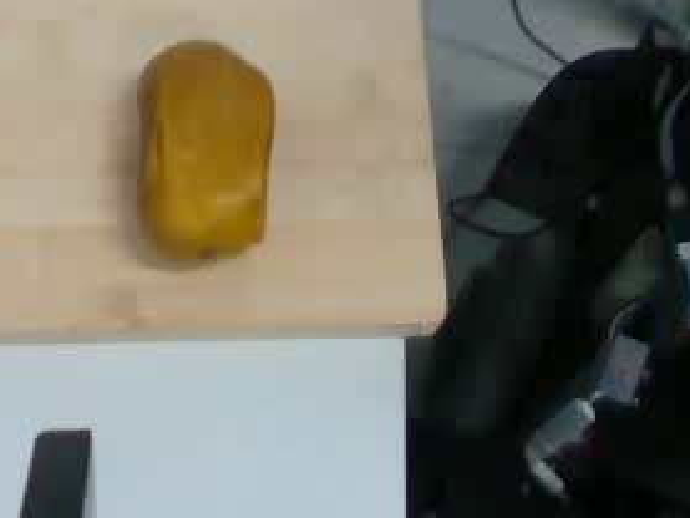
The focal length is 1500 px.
Depth estimate for the point at 312,255, please. Measure in inches. Answer: 24.9
Depth to the point at 511,414, please. Measure in inches. Answer: 42.6
Using depth, how far is the point at 511,414 from the brown-yellow potato located at 205,155 in inches? Answer: 21.3
Now determine: the point at 130,496 or the point at 489,200, which is farther from the camera? Answer: point at 489,200
How far away does the brown-yellow potato located at 205,155 sit from the point where this was shot in inches? Answer: 23.2
Judging from the image, how far is the point at 489,200 from the point at 41,65 in inches? Answer: 24.2
Give me the depth of the point at 270,205. Measure in inches. Answer: 25.1
